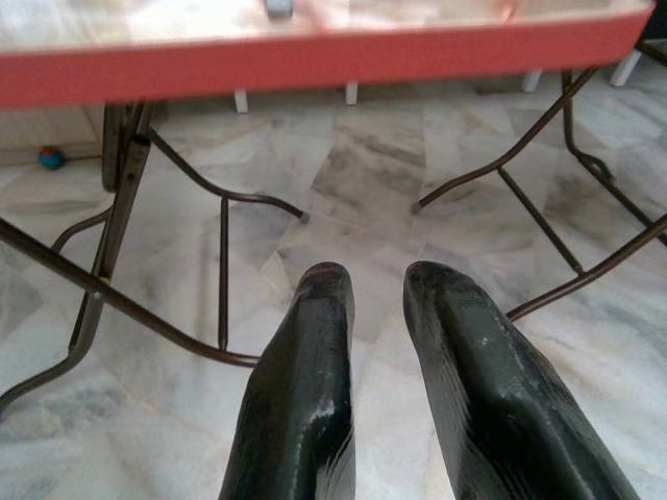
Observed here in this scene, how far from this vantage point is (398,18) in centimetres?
15.9

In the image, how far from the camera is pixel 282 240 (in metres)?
1.158

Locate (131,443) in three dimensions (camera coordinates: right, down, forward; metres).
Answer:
(-0.367, 0.376, 0.791)

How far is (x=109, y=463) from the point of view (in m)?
0.770

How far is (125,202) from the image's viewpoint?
24.09 inches

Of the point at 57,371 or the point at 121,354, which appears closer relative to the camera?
the point at 57,371

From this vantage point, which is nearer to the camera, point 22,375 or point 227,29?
point 227,29

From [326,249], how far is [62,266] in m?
0.678

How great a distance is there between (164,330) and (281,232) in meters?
0.541

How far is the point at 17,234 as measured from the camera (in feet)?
1.680

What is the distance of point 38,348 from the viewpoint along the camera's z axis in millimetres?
927

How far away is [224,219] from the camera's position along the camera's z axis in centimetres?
100.5

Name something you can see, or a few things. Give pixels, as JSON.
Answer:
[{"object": "dark metal table legs", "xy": [137, 198]}]

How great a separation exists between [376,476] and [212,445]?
0.309 metres

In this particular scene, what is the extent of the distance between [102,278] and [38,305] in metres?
0.548

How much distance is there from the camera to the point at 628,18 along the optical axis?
0.167m

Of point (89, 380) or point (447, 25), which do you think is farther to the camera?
point (89, 380)

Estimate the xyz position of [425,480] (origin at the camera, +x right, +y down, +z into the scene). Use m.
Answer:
(0.174, 0.416, 0.731)
